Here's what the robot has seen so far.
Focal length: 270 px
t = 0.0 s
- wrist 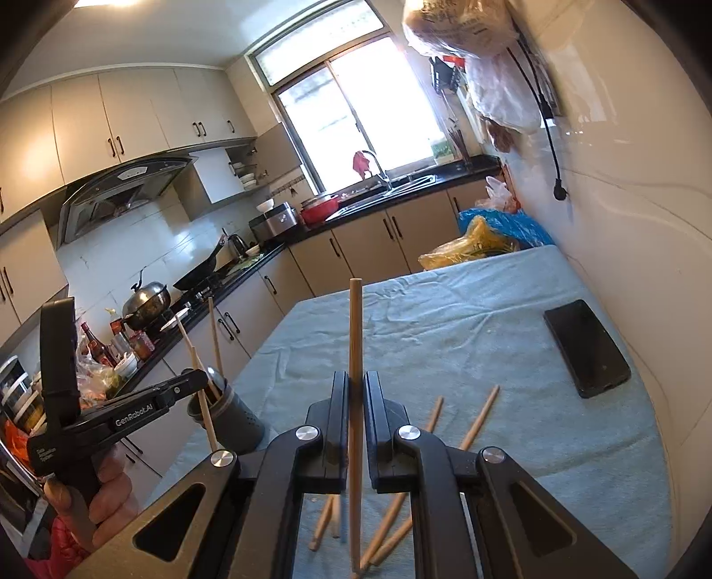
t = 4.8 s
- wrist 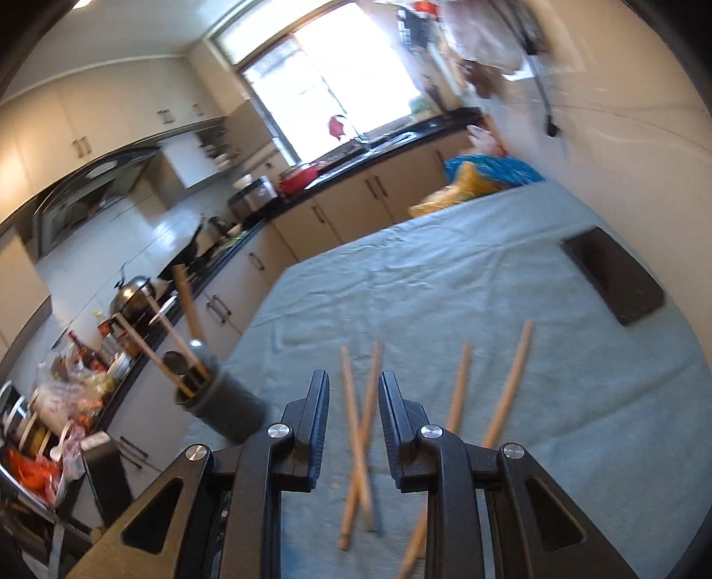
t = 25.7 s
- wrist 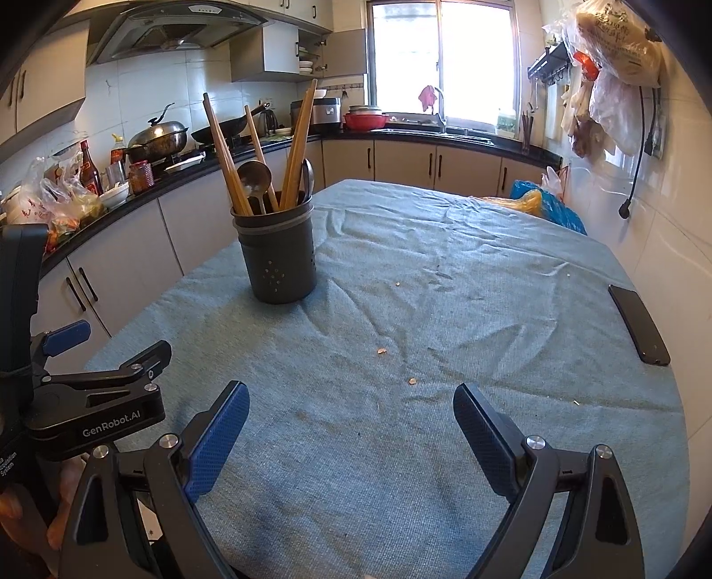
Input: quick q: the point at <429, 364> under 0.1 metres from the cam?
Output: No
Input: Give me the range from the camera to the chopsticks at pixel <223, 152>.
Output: Roughly 0.22 metres
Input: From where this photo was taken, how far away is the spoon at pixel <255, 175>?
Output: Roughly 0.25 metres
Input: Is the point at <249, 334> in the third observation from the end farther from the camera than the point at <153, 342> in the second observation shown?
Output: Yes
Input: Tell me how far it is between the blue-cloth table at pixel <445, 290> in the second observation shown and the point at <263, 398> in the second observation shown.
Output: Roughly 0.29 metres
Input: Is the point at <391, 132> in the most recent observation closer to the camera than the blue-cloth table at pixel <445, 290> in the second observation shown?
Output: No
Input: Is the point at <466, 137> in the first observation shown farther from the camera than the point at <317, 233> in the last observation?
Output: Yes
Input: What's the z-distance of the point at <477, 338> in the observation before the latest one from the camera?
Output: Roughly 0.26 metres
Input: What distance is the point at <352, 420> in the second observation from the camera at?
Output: Roughly 0.27 metres
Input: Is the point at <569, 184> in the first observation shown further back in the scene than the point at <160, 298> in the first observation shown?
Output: No
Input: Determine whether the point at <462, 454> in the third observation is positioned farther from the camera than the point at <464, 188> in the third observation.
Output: No
